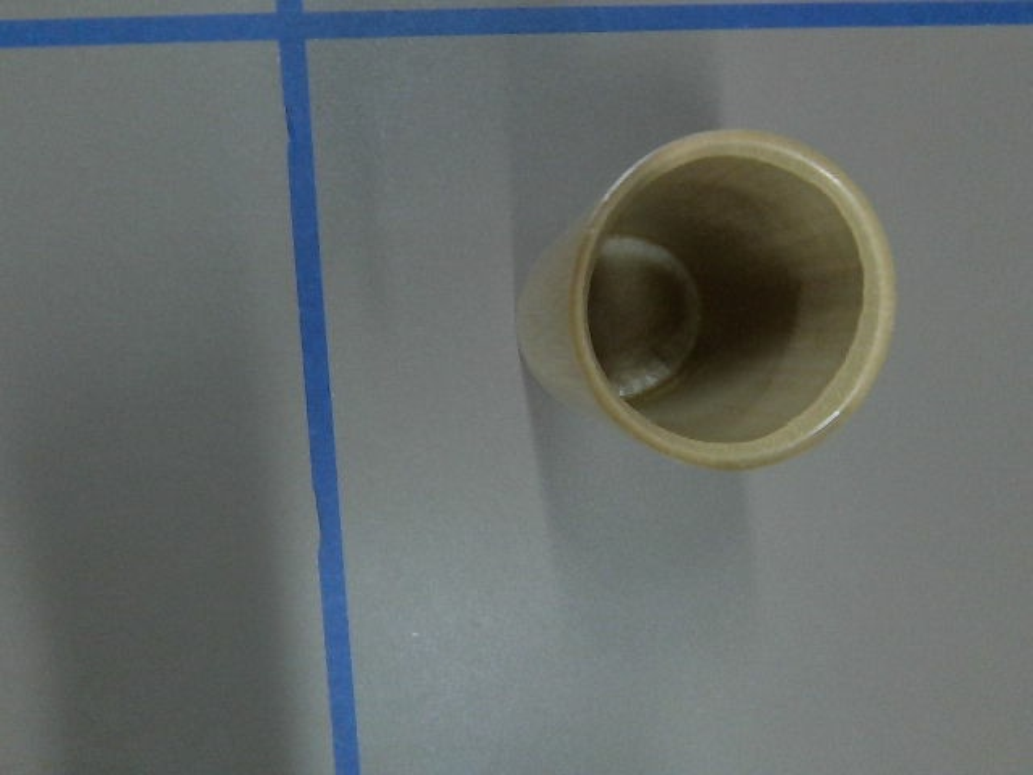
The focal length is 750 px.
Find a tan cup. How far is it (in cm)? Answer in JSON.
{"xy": [727, 297], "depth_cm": 28.0}
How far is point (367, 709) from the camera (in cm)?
31.2
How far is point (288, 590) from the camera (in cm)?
30.5
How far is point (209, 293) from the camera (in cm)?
29.4
